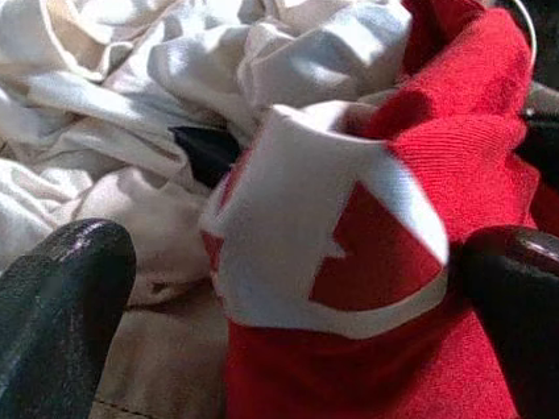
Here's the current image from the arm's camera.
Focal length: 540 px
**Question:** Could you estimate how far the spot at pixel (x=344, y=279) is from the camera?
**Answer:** I'd estimate 91 millimetres.

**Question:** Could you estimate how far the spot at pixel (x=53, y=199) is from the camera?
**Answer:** I'd estimate 168 millimetres.

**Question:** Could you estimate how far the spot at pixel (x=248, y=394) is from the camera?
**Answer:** I'd estimate 113 millimetres.

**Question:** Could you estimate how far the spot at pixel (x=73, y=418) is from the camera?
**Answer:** I'd estimate 76 millimetres.

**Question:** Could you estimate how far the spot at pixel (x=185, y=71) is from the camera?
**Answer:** I'd estimate 223 millimetres.

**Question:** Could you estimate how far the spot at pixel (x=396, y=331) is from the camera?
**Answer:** I'd estimate 95 millimetres.

